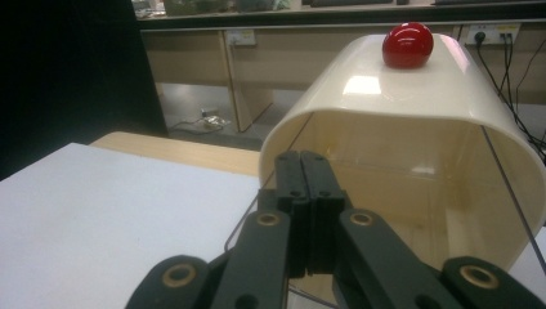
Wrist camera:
Between the spot at column 209, row 36 and the spot at column 89, row 269, what's closest to the camera? Answer in a sentence. Answer: I'd say the spot at column 89, row 269.
From where this photo was taken, how far away is the spot at column 536, row 113? (Unit: mm) Tell me briefly. Answer: 1291 millimetres or so.
What depth would a depth sensor at the camera report for the spot at column 465, row 206? (Unit: mm) Tell me briefly. Answer: 205 millimetres from the camera.
Identify the one closer to the camera: the spot at column 85, row 25 or the spot at column 517, row 93. Answer in a sentence. Answer: It looks like the spot at column 85, row 25 is nearer.
